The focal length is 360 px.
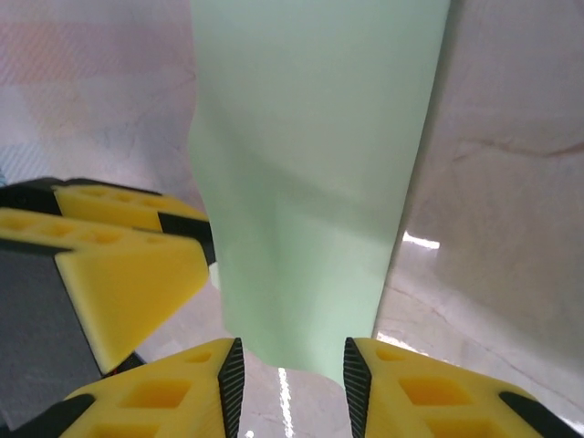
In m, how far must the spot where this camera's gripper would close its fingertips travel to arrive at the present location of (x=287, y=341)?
0.076

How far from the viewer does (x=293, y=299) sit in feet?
0.496

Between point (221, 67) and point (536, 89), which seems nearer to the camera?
point (536, 89)

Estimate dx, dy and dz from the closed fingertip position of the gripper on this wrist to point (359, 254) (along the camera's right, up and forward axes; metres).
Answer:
(0.022, 0.024, 0.025)

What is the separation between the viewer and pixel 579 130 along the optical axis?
69mm

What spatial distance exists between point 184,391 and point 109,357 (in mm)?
40

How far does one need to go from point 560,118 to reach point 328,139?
5.7cm

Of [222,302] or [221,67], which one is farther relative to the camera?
[222,302]

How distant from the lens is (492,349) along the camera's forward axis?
98 mm

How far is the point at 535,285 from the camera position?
84 millimetres

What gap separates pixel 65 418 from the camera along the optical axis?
0.056m

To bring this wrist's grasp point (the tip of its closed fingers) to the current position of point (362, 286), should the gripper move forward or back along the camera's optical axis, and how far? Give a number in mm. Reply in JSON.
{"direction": "forward", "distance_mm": 29}

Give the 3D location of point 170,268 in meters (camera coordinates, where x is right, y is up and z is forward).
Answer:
(-0.035, -0.015, 0.107)

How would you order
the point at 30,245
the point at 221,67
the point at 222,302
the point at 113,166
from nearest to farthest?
the point at 30,245 < the point at 221,67 < the point at 222,302 < the point at 113,166

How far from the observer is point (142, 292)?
102mm

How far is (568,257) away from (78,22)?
0.239 m

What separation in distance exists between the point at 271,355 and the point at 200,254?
9.0cm

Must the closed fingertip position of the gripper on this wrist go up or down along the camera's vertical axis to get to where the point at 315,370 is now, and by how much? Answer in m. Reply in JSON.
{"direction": "down", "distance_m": 0.032}

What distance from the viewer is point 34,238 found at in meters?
0.095

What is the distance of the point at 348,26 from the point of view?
0.092m

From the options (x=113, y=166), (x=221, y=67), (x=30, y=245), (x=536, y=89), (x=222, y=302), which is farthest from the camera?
(x=113, y=166)

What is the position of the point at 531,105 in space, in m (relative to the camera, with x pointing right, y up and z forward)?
(0.050, 0.023, 0.072)

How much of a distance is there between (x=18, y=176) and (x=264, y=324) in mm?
457

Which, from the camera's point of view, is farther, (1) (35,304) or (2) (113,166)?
(2) (113,166)

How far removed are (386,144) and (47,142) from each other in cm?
32.8

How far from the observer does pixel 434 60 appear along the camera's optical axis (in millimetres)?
81

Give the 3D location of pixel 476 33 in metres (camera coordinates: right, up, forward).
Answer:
(0.039, 0.039, 0.074)
